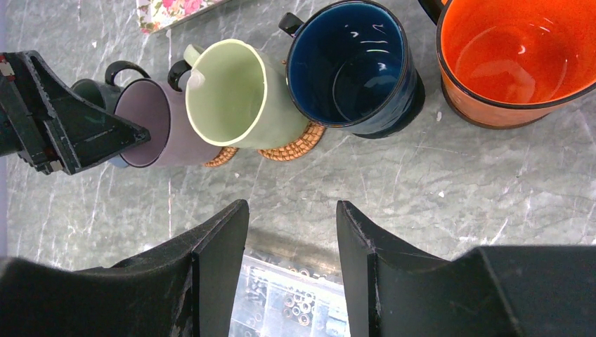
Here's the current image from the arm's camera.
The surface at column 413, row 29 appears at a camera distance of 0.27 m.
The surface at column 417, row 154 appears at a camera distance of 0.27 m.
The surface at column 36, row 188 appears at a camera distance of 0.59 m.
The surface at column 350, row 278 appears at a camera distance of 0.10 m.
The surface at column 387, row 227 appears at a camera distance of 0.29 m.
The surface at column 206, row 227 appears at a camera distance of 0.10 m.
